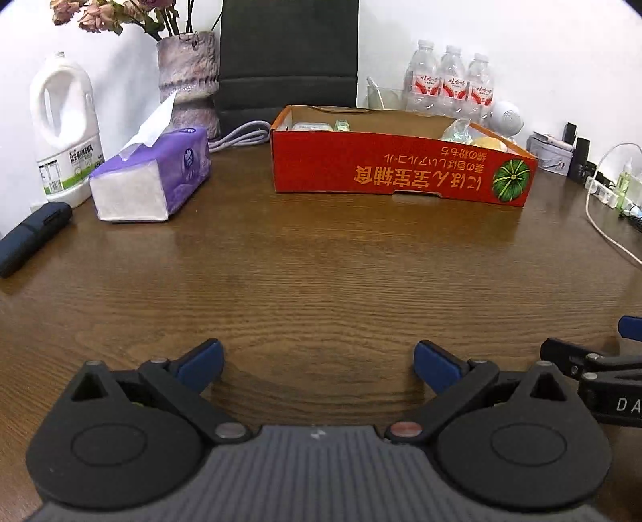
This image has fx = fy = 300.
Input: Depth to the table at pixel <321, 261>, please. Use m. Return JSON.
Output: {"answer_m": 0.223}
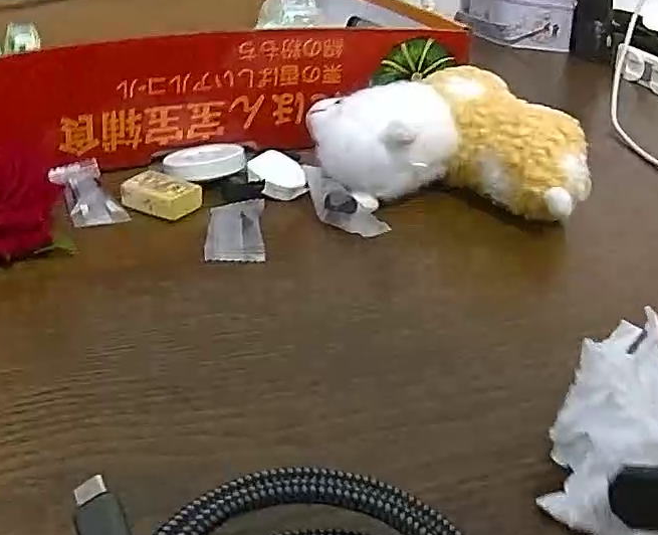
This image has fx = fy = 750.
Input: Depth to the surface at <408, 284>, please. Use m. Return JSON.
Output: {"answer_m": 0.299}
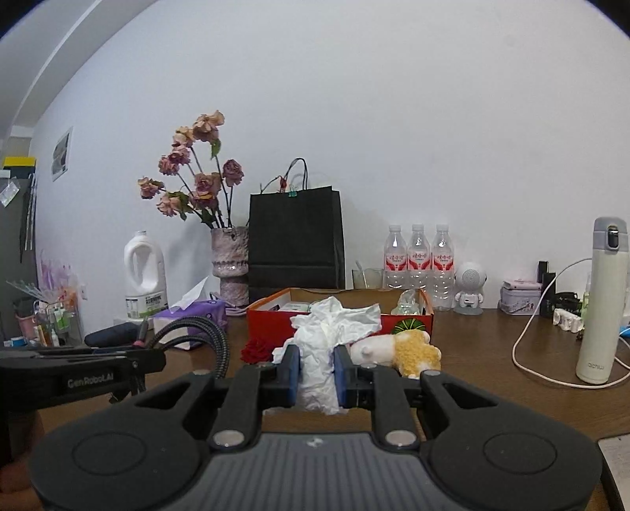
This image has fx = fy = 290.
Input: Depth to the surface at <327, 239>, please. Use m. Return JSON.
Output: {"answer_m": 0.722}
